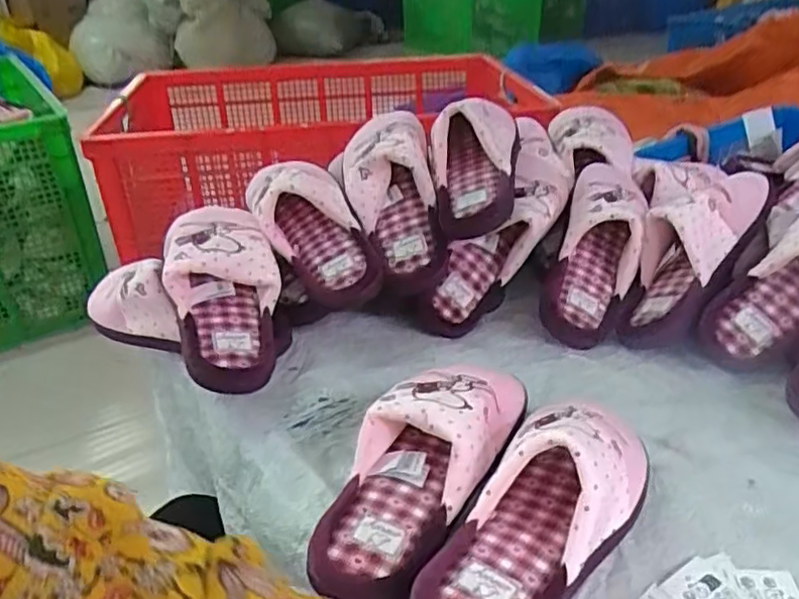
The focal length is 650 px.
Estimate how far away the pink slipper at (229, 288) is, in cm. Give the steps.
Edges: (220, 207), (220, 393)
Actual size across the view ≈ 17.2 cm
Size in the image = 393 − 207 = 186 px
Depth = focal length × actual size ÷ size in the image = 650 × 17.2 ÷ 186 = 60.1 cm
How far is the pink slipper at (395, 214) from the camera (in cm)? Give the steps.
Edges: (363, 124), (441, 275)
Actual size across the view ≈ 18.0 cm
Size in the image = √((441 − 363)² + (275 − 124)²) = 170 px
Depth = focal length × actual size ÷ size in the image = 650 × 18.0 ÷ 170 = 68.8 cm
